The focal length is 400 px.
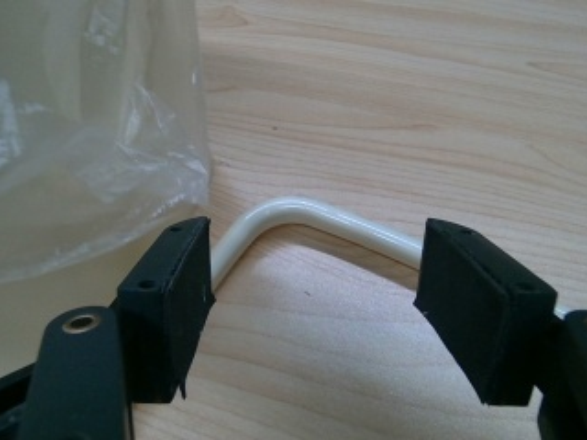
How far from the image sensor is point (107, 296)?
171 mm

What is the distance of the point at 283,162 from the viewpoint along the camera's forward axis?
7.90 inches

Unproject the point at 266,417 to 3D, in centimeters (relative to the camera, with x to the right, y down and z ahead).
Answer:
(-0.9, 7.0, 14.0)

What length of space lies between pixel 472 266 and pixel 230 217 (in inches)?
4.93

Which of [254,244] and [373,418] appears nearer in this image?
[373,418]

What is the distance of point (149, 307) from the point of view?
0.07 metres

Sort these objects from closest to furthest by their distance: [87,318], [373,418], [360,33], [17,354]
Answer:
[87,318]
[373,418]
[17,354]
[360,33]

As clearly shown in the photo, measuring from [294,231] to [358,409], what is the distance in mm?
76

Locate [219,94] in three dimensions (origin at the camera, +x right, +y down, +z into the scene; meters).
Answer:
(-0.043, -0.073, 0.231)

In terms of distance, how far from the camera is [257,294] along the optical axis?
0.17 m

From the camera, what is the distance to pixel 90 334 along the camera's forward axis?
0.202 feet

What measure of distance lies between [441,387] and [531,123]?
0.14 meters

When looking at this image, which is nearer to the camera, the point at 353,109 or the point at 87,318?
the point at 87,318

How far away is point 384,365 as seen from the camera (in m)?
0.15

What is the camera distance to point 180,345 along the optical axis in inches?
2.96

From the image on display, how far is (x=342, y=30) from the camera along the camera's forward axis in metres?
0.26

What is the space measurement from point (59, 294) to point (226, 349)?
81 millimetres

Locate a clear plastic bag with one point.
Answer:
(32, 129)
